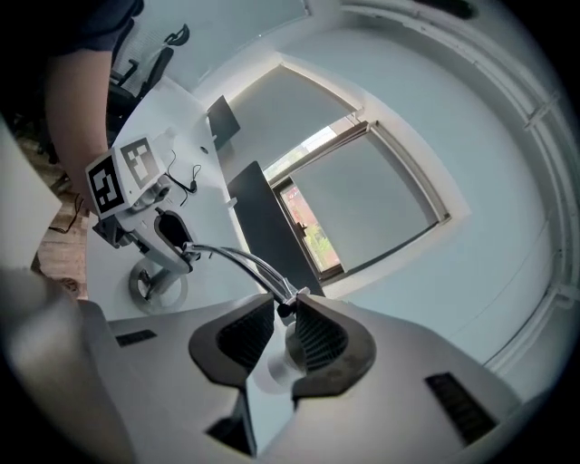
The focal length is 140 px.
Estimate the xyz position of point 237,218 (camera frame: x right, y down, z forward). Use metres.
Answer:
(-0.265, -0.054, 0.691)

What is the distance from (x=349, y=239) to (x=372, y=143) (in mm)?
617

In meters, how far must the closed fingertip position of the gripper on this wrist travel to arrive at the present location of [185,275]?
0.368

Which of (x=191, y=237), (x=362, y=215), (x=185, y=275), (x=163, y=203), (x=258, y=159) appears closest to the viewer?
(x=163, y=203)

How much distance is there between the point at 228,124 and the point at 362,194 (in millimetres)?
1045

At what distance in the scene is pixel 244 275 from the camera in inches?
21.93

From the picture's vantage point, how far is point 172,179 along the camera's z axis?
17.30 inches

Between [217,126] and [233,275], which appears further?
[217,126]

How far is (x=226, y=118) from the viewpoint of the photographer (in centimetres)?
84.8

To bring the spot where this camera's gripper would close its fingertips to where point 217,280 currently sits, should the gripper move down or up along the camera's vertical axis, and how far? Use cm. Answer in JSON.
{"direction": "down", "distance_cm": 12.6}

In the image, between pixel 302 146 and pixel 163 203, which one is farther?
pixel 302 146

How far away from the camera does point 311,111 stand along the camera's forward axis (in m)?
0.813

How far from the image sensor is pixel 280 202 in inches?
38.80

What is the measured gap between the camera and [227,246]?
0.561 metres

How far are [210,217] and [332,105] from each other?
1.076 metres

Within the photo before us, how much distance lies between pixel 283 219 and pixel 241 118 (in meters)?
1.222

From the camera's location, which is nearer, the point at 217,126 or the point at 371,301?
the point at 371,301

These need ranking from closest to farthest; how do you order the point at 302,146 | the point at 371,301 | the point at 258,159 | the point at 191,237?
the point at 191,237 < the point at 371,301 < the point at 302,146 < the point at 258,159

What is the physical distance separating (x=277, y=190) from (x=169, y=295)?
0.901 m

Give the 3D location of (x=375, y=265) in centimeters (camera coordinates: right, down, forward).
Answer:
(46.9, 19.4, 65.7)

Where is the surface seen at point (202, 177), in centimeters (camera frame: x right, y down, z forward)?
(-44.9, -27.1, 62.2)

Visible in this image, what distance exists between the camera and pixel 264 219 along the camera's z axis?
62.3 cm

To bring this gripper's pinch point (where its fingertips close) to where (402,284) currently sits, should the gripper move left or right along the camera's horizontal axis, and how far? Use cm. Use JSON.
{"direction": "right", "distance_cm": 47.4}

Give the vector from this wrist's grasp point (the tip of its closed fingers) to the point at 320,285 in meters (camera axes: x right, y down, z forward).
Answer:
(0.130, 0.167, 0.396)

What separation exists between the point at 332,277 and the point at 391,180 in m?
0.671

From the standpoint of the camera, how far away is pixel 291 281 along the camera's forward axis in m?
0.545

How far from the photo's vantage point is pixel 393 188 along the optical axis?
2.125 feet
